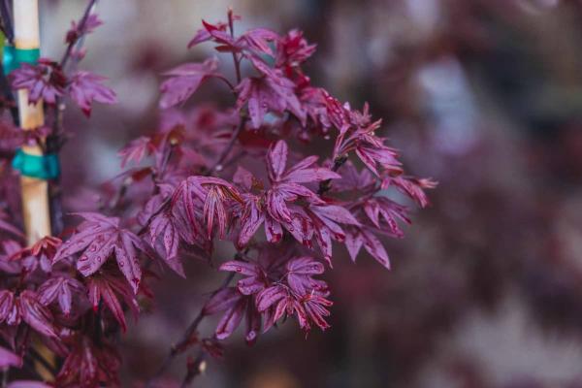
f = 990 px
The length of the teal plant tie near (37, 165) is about 3.1 centimeters.
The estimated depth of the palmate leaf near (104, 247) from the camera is 54.9 centimeters.
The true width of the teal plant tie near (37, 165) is 1.4 centimeters.
